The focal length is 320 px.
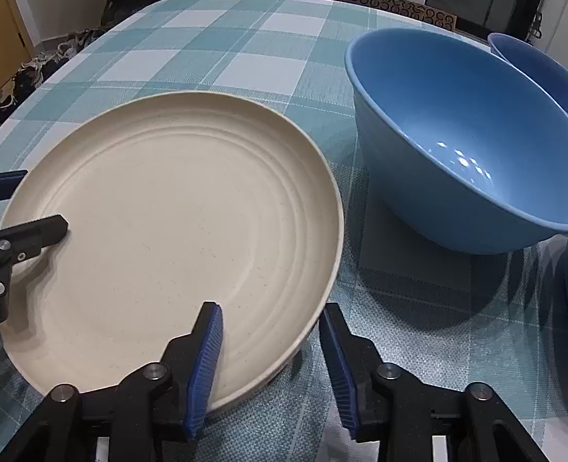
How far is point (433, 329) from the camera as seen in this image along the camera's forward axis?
158mm

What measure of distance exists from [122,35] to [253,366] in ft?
1.56

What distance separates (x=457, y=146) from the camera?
212 millimetres

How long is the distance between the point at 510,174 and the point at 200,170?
217 millimetres

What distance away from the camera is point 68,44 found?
1066 mm

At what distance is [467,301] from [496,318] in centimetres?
2.5

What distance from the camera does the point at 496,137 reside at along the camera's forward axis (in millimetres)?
195

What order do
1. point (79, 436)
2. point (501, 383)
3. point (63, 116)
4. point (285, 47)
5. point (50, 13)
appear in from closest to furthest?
point (79, 436)
point (501, 383)
point (63, 116)
point (285, 47)
point (50, 13)

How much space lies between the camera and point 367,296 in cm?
16.8

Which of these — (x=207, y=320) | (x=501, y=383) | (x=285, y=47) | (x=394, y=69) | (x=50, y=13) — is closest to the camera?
(x=207, y=320)

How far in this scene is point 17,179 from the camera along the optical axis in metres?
0.15

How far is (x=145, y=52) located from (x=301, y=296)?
0.35 meters

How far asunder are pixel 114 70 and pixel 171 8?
0.22 meters

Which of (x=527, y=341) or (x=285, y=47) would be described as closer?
(x=527, y=341)

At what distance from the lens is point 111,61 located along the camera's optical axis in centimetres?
31.1

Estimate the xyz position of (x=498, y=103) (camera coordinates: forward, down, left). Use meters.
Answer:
(0.185, -0.096, -0.164)

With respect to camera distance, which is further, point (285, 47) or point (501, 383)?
point (285, 47)

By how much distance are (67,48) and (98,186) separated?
60.26 inches

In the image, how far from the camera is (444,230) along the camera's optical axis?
0.14m

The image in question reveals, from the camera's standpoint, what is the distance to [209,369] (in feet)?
0.31

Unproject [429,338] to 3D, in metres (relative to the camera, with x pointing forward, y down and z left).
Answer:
(0.155, 0.059, -0.081)

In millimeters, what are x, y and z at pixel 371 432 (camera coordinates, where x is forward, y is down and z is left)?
(66, 51, -23)

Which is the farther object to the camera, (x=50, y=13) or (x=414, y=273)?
(x=50, y=13)
